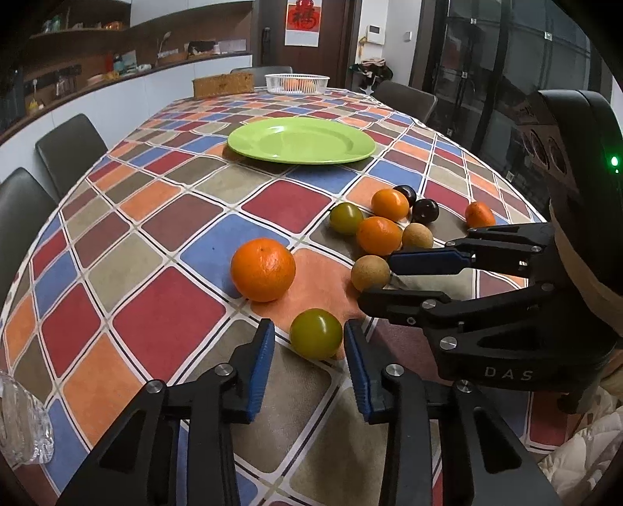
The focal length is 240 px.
**Question:** the depth at the point at [208, 166]?
A) 4.6 cm
B) 27.9 cm
C) 8.3 cm
D) 15.3 cm
**Answer:** B

**Question:** the depth at the point at [433, 127]?
A) 153.8 cm
B) 249.8 cm
C) 405.8 cm
**Answer:** A

**Question:** the depth at the point at [275, 328]?
A) 14.0 cm
B) 20.8 cm
**Answer:** A

